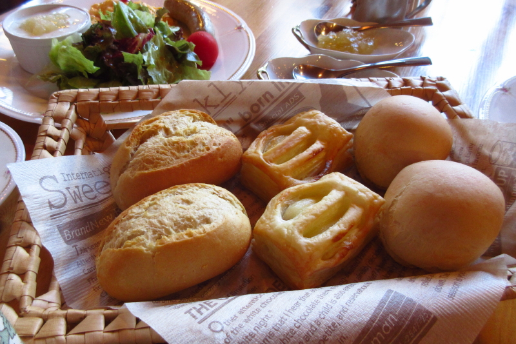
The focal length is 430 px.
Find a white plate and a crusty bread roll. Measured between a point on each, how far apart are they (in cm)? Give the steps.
White plate: at (317, 60), depth ≈ 40.0 cm
Crusty bread roll: at (171, 241), depth ≈ 22.5 cm
Offset in the image plane ≈ 17.2 cm
Depth offset = 40.0 − 22.5 = 17.5 cm
Distance = √(offset in the image plane² + depth offset²) = √(17.2² + 17.5²) = 24.5 cm
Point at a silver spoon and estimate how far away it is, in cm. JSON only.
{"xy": [341, 73], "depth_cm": 39.2}
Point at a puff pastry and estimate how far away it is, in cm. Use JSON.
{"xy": [316, 229], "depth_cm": 24.2}
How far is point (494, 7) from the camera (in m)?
0.52
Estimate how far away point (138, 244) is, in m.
0.23
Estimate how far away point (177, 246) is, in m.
0.23
